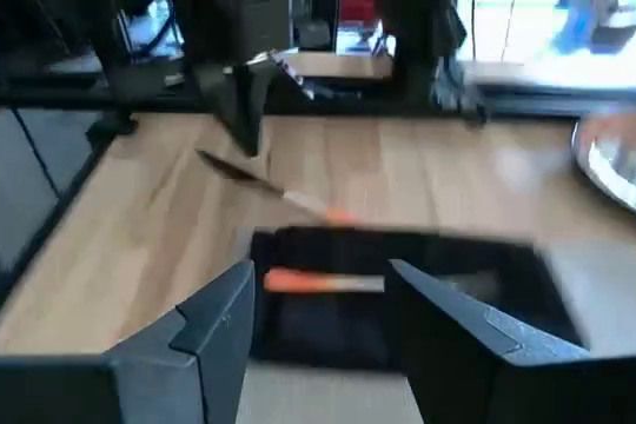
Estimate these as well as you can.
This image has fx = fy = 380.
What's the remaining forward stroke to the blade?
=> 29.8 centimetres.
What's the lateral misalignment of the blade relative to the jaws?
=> 6.4 centimetres left.
